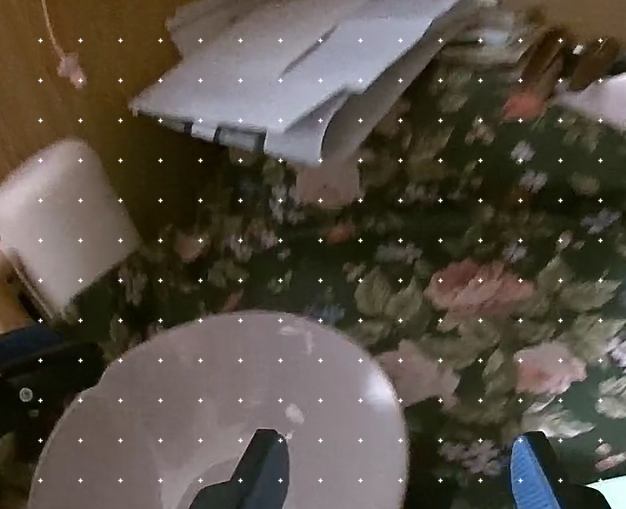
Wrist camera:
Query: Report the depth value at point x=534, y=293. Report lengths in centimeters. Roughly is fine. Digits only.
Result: 25
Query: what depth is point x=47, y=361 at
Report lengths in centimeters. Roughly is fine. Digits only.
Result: 17
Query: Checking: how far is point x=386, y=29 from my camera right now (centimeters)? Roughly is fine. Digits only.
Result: 25
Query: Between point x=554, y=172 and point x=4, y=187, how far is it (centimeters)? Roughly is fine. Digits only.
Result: 34
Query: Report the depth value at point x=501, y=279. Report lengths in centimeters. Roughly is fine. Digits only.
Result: 27
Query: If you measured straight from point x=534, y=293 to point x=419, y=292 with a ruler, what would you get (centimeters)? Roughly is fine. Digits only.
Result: 7
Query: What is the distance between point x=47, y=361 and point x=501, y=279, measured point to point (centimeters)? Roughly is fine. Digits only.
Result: 23
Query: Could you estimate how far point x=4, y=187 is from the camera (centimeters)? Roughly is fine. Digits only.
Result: 28
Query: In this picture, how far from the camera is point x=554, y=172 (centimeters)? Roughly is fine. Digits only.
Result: 26
